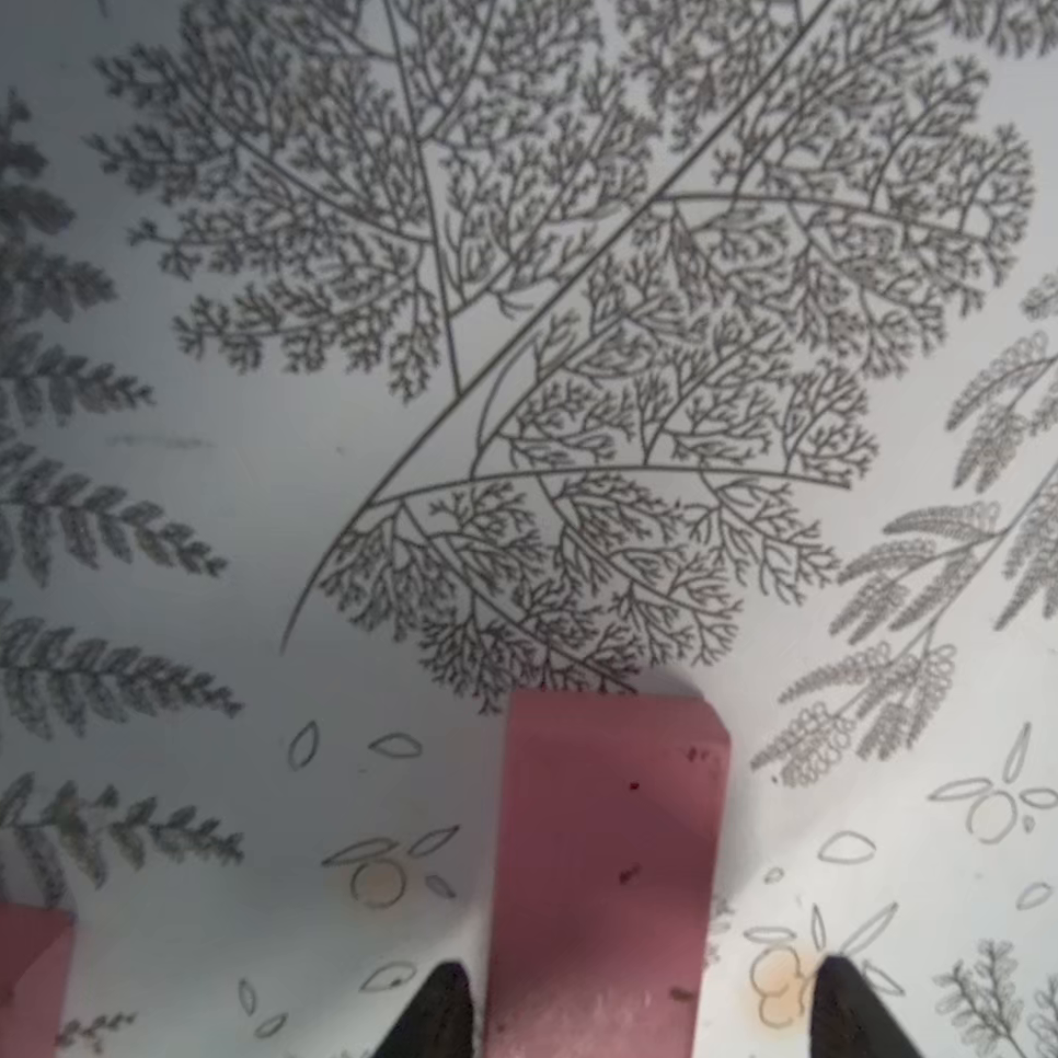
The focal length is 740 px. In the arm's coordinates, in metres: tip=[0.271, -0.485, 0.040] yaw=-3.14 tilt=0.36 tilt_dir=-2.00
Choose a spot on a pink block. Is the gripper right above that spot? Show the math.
Pink block: at (617, 767)
Where the gripper would land: (632, 991)
Offset right in the picture ≈ -0.003 m
Offset up in the picture ≈ 0.029 m
Picture right, in the arm's axes = (cos(yaw), sin(yaw)) = (cos(-3.14), sin(-3.14)) = (-1.000, -0.002)
Picture up, in the arm's axes = (-sin(yaw), cos(yaw)) = (0.002, -1.000)
Move = offset right * picture right + offset up * picture up = -0.003 * (-1.000, -0.002) + 0.029 * (0.002, -1.000) = (0.003, -0.029) m
Goal = tip + move = (0.271, -0.485) + (0.003, -0.029) = (0.274, -0.514) m
Distance to move = sqrt(0.003^2 + (-0.029)^2) = 0.029 m
Lined up (within 0.02 m)? 0.029 >= 0.02, so no
